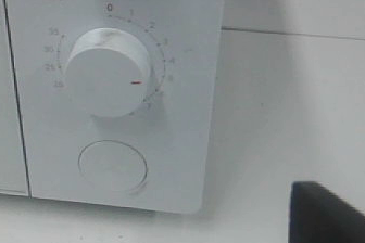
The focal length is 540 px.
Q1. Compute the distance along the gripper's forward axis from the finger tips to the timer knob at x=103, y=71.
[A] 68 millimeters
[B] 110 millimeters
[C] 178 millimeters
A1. B

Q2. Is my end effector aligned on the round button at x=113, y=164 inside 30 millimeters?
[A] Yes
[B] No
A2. B

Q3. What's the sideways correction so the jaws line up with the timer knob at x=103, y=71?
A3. 9 millimeters to the left

